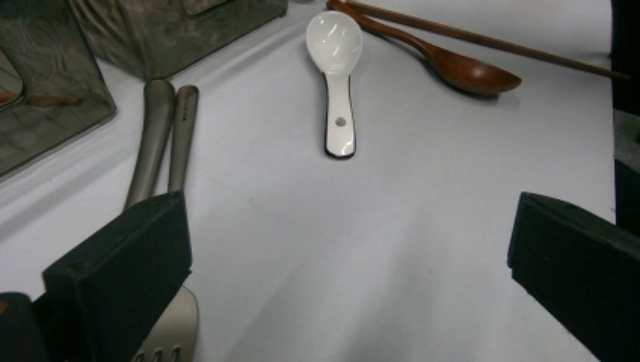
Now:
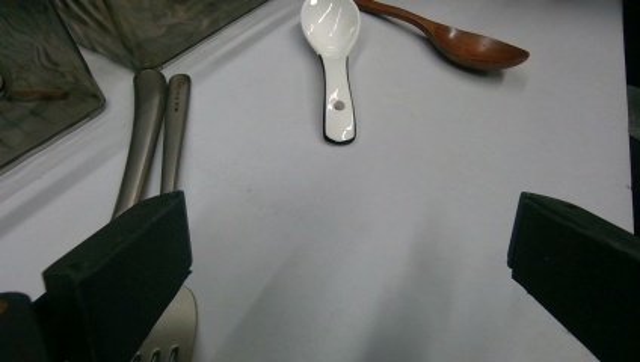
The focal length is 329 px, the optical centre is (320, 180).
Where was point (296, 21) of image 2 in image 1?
[302, 39]
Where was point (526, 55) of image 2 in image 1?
[518, 80]
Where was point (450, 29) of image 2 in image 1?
[448, 53]
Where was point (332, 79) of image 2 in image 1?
[335, 96]
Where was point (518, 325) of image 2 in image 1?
[505, 337]
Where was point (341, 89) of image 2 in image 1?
[343, 106]
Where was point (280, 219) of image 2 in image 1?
[280, 228]
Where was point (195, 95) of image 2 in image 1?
[202, 106]
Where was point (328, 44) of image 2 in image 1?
[331, 62]
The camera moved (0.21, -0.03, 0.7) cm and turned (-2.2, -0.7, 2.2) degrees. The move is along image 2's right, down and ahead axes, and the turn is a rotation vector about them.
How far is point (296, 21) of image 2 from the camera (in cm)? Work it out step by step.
Match in image 1: (302, 39)
Lens distortion: small
Corrected for the turn = (302, 39) rotated by (2.2, 0.7, -2.2) degrees = (300, 25)
Shift in x = 300 - 296 = 4 px, too small to triangulate
Depth ≈ 25.4 cm
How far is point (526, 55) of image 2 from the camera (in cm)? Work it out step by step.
Match in image 1: (518, 80)
Lens distortion: small
Corrected for the turn = (518, 80) rotated by (2.2, 0.7, -2.2) degrees = (522, 57)
Shift in x = 522 - 526 = -4 px, too small to triangulate
Depth ≈ 21.3 cm
